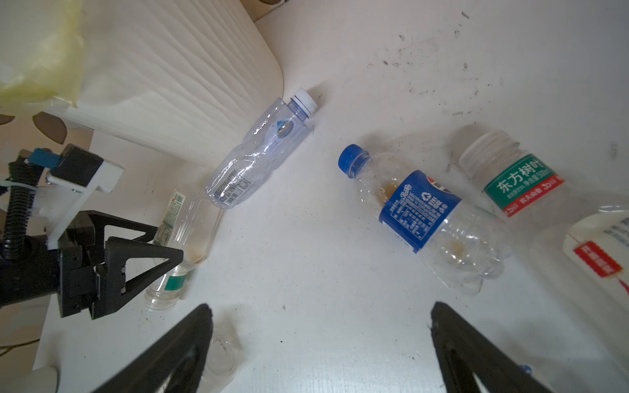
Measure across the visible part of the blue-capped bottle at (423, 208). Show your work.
Physical size ≈ 5.4 cm
Endpoints: (403, 242), (439, 183)
Size in pixels = √((439 - 403)² + (242 - 183)²) = 69 px
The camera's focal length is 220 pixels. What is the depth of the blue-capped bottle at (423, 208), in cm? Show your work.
Distance from the camera = focal length · physical size / size in pixels = 220 · 5.4 / 69 = 17.2 cm
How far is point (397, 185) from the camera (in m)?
0.195
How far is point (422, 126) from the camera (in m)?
0.250
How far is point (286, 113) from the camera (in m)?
0.270
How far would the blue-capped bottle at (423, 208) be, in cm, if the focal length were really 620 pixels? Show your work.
Distance from the camera = focal length · physical size / size in pixels = 620 · 5.4 / 69 = 48.5 cm
